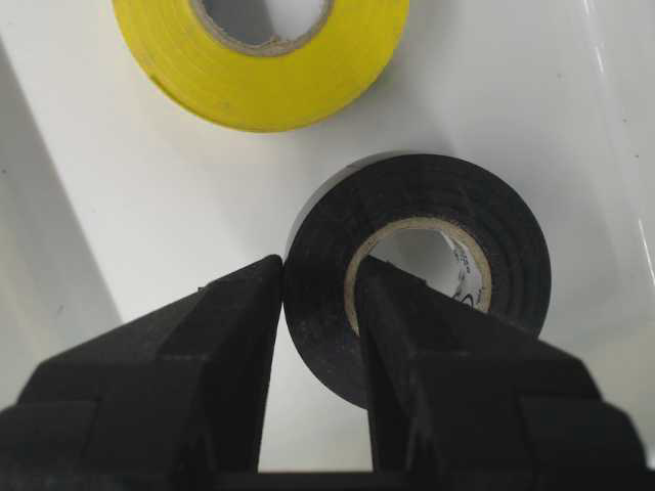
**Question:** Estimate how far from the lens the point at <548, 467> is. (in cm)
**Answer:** 7.7

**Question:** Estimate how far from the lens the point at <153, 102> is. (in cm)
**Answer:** 18.5

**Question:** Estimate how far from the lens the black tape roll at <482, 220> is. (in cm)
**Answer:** 15.1

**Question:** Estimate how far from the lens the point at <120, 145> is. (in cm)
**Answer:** 18.6

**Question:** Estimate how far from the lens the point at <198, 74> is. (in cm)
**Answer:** 16.6

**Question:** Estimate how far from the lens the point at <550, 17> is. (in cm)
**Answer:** 19.1

